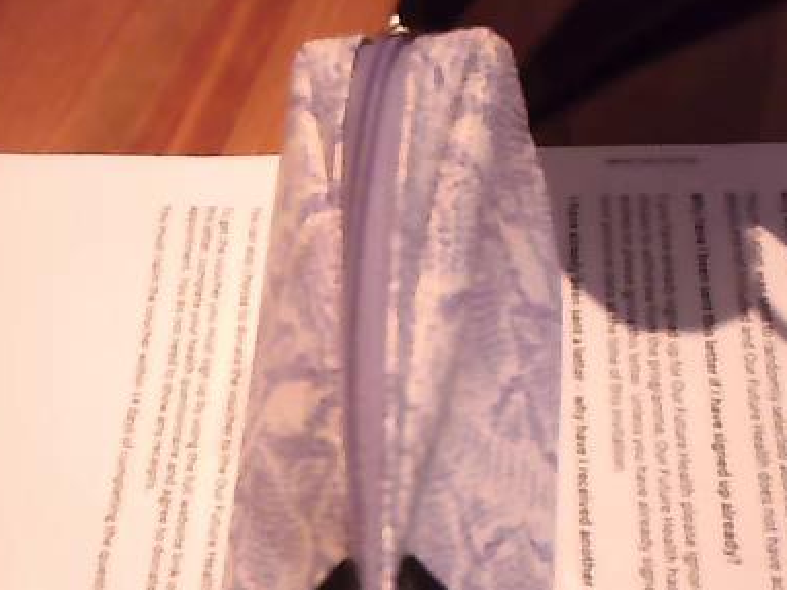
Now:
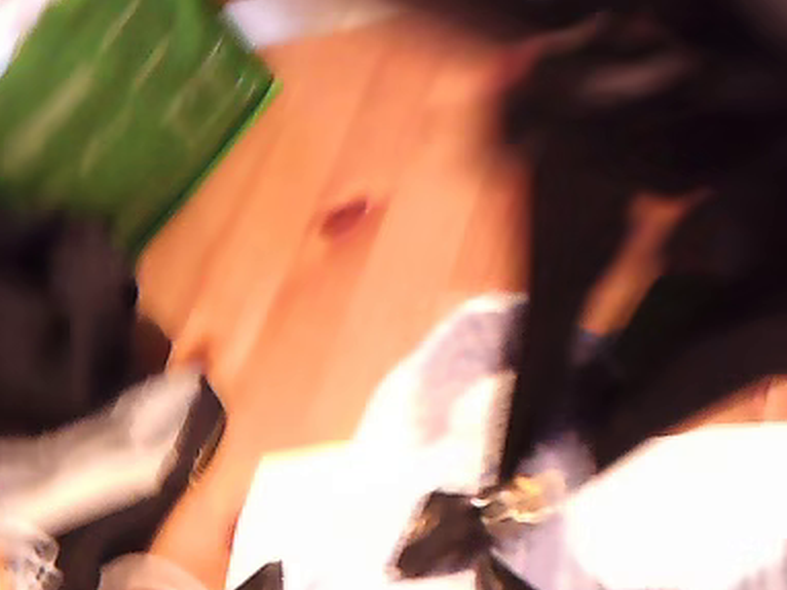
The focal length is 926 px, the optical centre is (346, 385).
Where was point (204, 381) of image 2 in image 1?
out of view
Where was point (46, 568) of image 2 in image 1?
out of view
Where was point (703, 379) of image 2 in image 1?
moved
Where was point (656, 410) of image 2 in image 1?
moved
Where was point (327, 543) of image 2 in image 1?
out of view
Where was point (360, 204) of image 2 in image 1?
out of view
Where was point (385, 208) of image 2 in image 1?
out of view
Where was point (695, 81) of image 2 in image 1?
out of view
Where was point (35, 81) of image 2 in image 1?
out of view
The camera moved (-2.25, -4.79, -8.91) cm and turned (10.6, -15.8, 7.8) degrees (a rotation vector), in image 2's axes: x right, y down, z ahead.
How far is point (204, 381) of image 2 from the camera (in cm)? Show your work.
In image 1: out of view, so can't triangulate
Estimated depth ≈ 43.8 cm
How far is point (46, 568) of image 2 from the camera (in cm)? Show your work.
In image 1: out of view, so can't triangulate
Estimated depth ≈ 41.9 cm
